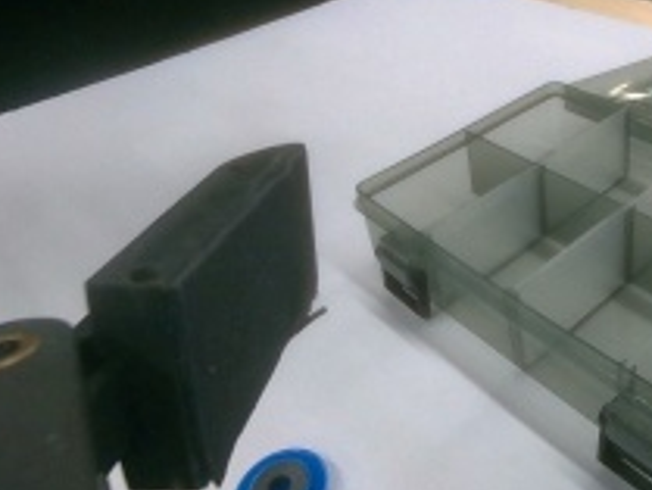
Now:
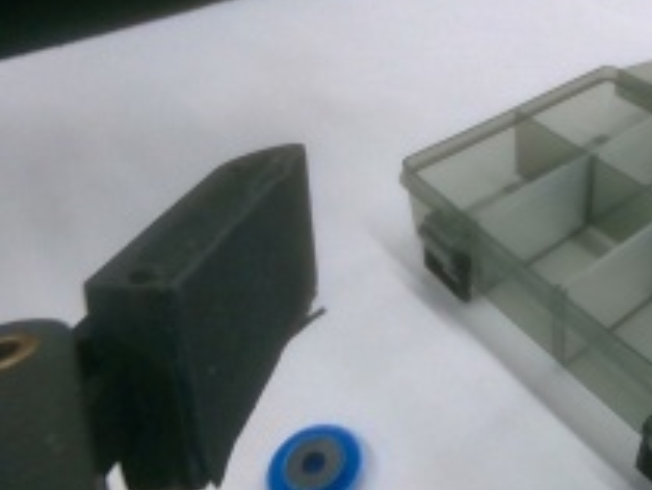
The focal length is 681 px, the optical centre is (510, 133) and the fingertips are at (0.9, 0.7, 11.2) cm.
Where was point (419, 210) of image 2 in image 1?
[375, 233]
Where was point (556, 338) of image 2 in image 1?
[515, 343]
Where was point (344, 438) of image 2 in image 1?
[310, 460]
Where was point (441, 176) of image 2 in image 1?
[395, 198]
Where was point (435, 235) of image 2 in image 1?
[391, 255]
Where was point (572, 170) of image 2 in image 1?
[521, 181]
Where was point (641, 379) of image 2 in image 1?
[595, 371]
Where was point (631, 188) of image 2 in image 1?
[584, 196]
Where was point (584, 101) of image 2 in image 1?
[534, 117]
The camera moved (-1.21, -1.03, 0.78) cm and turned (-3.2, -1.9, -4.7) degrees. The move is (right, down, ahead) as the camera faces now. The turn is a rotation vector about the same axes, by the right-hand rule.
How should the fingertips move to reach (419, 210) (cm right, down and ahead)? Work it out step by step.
In image 1: (375, 233)
Lens distortion: small
Corrected for the turn = (375, 233) rotated by (3.2, 1.9, 4.7) degrees = (393, 184)
Parallax in x = 393 - 419 = -26 px
Pixels from centre = 393 - 510 = -117 px
Depth = (focal length * move right - pixels from centre * move ahead) / parallax = (681 * (-1.21) - (-117) * 0.78) / (-26) = (-824.01 - (-91.26)) / (-26) = -732.75 / (-26) = 28.2 cm
Right of the camera = (x - centre x) * depth / focal length = (419 - 510) * 28.2 / 681 = -3.8 cm
Down from the camera = (y - centre y) * depth / focal length = (210 - 133) * 28.2 / 681 = 3.2 cm
Offset = (right, down, depth) - fingertips = (-3.8, 3.2, 28.2) - (0.9, 0.7, 11.2) = (-4.7, 2.5, 17.0) cm
Would the fingertips close on that exact spot? no
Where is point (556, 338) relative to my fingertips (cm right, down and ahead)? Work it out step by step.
In image 1: (515, 343)
Lens distortion: small
Corrected for the turn = (515, 343) rotated by (3.2, 1.9, 4.7) degrees = (522, 303)
Parallax in y = 303 - 338 = -35 px
Pixels from centre = 303 - 133 = 170 px
Depth = (focal length * move down - pixels from centre * move ahead) / parallax = (681 * (-1.03) - 170 * 0.78) / (-35) = (-701.43 - 132.6) / (-35) = -834.03 / (-35) = 23.8 cm
Right of the camera = (x - centre x) * depth / focal length = (556 - 510) * 23.8 / 681 = 1.6 cm
Down from the camera = (y - centre y) * depth / focal length = (338 - 133) * 23.8 / 681 = 7.2 cm
Offset = (right, down, depth) - fingertips = (1.6, 7.2, 23.8) - (0.9, 0.7, 11.2) = (0.7, 6.5, 12.6) cm
Would the fingertips close on that exact spot? no
